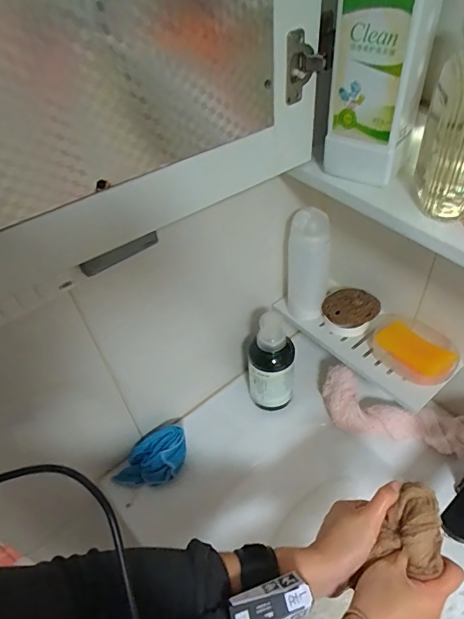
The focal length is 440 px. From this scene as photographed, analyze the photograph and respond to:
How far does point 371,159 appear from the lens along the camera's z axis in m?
0.450

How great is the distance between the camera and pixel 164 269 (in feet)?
1.708

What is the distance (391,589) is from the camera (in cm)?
36.7

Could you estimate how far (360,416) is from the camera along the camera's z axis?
2.139 feet

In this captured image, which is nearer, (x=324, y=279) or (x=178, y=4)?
(x=178, y=4)

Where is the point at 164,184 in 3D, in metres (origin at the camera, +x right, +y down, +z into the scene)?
(-0.059, -0.111, 0.406)

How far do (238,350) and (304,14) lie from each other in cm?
46.2

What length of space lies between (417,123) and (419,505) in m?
0.400

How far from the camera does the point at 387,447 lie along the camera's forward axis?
673mm

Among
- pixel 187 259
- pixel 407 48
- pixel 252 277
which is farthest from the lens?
pixel 252 277

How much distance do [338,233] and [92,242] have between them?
0.434 m

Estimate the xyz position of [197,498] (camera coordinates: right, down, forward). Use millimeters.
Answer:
(-51, 283, 642)

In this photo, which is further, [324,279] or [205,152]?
[324,279]

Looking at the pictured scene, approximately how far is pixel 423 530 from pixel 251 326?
1.308 ft

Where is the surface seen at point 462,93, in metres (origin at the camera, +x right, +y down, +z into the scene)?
(0.196, -0.183, 0.370)

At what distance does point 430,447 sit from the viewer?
2.101 ft

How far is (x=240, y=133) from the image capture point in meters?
0.432

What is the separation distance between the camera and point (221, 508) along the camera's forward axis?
636mm

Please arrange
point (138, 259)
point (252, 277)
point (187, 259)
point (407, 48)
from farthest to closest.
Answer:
point (252, 277) > point (187, 259) > point (138, 259) > point (407, 48)

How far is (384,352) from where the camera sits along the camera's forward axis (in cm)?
61.6

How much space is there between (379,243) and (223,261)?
271mm

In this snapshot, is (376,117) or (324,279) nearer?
(376,117)

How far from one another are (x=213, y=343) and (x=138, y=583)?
364 millimetres
